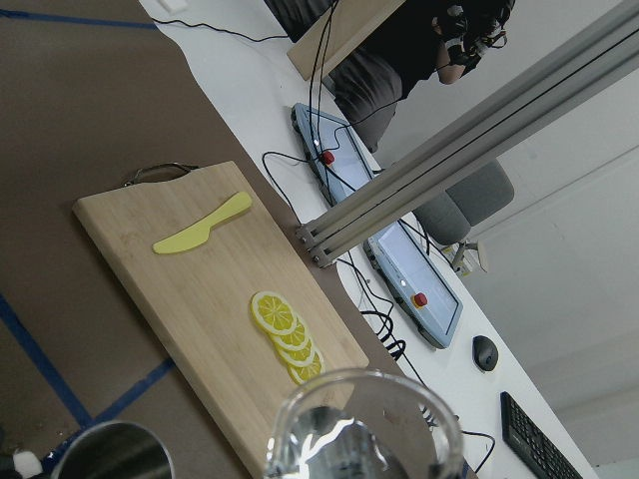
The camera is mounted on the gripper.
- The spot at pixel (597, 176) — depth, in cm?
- 219.3 centimeters
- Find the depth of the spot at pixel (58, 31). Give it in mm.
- 529 millimeters
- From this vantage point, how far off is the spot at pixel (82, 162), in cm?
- 46.5 centimeters
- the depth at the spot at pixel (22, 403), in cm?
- 32.4 centimeters
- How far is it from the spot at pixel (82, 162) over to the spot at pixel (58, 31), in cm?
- 18.4 centimeters
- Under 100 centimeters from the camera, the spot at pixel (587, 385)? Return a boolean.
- False
